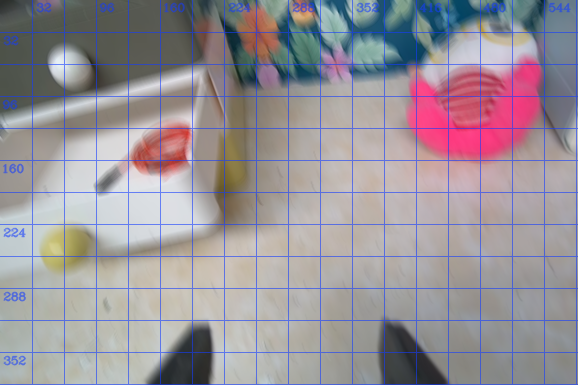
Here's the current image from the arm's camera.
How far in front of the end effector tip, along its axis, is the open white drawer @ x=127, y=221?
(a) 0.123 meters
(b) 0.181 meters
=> a
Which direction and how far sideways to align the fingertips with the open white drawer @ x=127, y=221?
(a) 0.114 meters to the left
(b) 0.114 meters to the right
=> a
